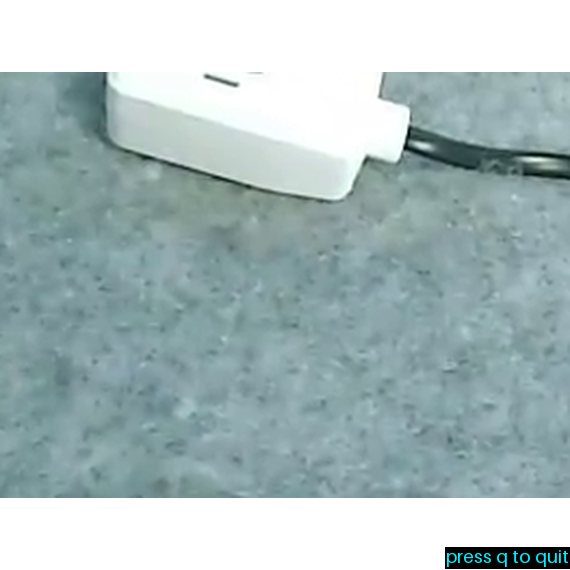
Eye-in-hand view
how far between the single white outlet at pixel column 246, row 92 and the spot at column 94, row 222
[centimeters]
3.9
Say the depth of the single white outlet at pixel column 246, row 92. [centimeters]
19.5
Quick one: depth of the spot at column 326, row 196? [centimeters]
20.4
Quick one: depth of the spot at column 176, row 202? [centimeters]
20.2
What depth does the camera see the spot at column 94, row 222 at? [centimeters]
19.8
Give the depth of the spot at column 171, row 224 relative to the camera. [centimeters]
19.9
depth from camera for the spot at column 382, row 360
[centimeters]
18.8
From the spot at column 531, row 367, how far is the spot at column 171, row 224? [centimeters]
7.7
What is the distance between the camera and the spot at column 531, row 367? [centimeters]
19.0
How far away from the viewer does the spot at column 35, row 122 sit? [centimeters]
20.9
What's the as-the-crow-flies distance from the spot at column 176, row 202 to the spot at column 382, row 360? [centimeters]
5.3
